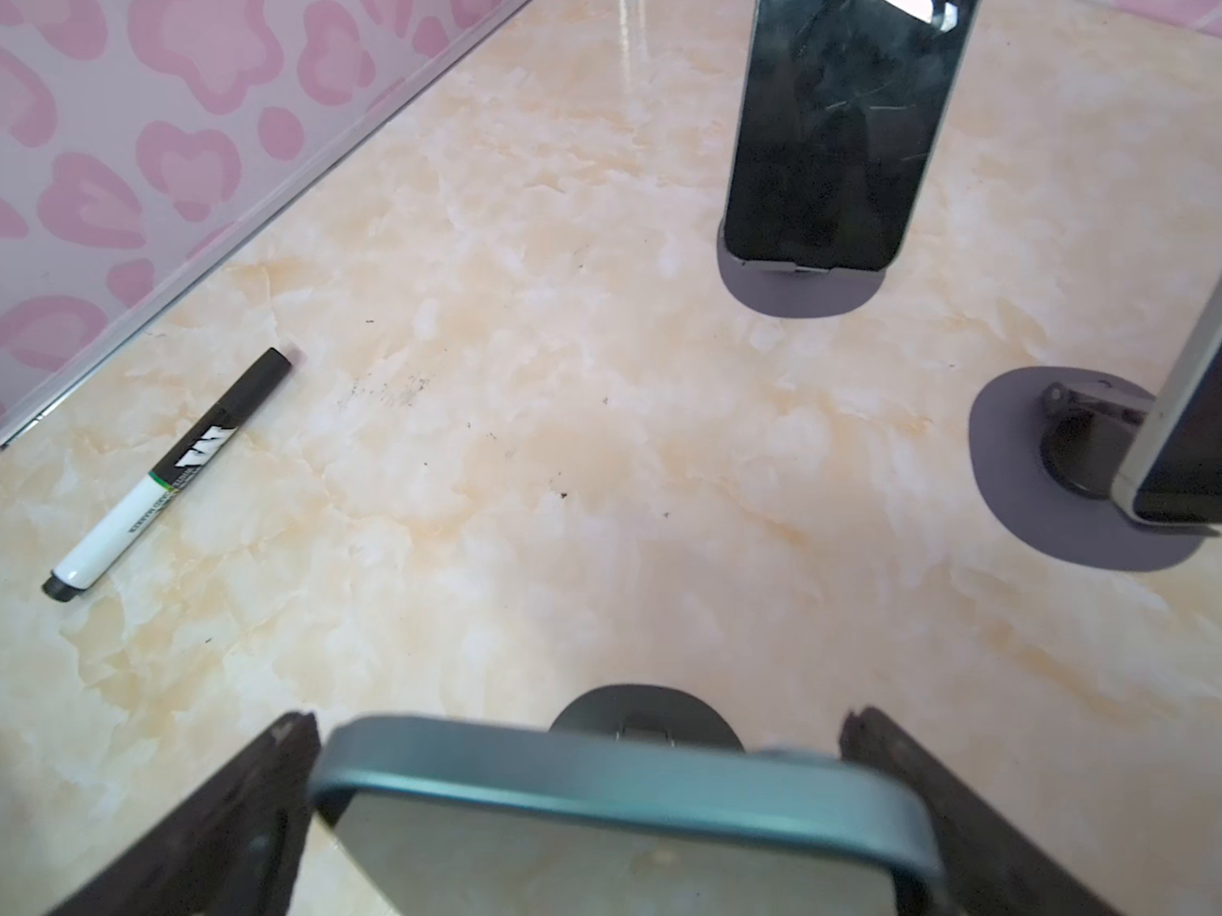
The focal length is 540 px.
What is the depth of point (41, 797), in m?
0.227
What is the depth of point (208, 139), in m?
0.380
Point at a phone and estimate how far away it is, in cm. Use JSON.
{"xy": [863, 17], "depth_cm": 18.7}
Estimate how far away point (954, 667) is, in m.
0.201
